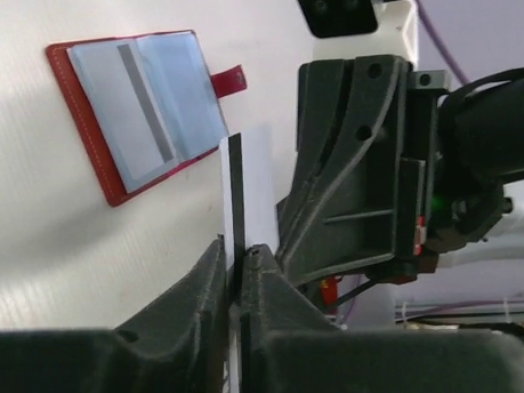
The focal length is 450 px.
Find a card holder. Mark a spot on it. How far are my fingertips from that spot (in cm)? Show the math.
Where the fingertips would meet: at (244, 253), depth ≈ 14.9 cm
Card holder: at (142, 95), depth ≈ 31.3 cm
Ahead = object depth - fingertip depth = 31.3 - 14.9 = 16.4 cm
Right of the fingertips ≈ -7.8 cm
Down from the fingertips ≈ -9.0 cm
Distance = √(ahead² + right² + down²) = √(16.4² + (-7.8)² + (-9.0)²) = 20.3 cm
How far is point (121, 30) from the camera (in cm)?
31.7
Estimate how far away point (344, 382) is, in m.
0.031
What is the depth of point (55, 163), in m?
0.254
